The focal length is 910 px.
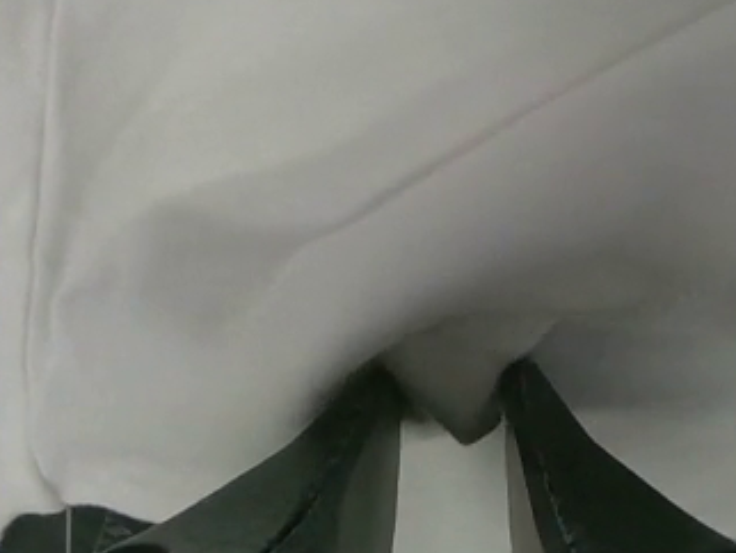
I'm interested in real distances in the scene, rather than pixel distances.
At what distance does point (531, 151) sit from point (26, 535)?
0.154 meters

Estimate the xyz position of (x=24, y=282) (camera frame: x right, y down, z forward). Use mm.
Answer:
(-63, 1, 177)

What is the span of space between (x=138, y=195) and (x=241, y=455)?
5.5cm

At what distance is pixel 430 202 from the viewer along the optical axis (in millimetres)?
139

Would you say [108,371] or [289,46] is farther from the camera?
[108,371]

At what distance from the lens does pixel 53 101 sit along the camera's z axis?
0.493ft

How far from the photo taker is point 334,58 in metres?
0.132

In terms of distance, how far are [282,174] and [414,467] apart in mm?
62

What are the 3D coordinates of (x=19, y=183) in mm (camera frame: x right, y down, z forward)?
(-60, -16, 164)

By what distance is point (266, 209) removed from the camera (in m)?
0.151

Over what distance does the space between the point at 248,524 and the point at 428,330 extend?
0.237 ft

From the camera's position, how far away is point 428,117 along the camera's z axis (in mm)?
135

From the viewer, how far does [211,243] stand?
0.157 meters

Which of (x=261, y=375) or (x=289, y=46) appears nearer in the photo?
(x=289, y=46)

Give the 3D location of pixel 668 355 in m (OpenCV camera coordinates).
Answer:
(0.050, 0.013, 0.145)

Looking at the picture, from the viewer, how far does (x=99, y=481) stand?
192mm

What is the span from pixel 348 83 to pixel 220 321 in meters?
0.053

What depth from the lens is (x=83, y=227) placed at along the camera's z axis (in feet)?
0.538

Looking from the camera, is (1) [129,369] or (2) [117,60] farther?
(1) [129,369]

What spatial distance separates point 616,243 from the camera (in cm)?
13.1

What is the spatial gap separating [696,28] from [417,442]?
0.090 meters
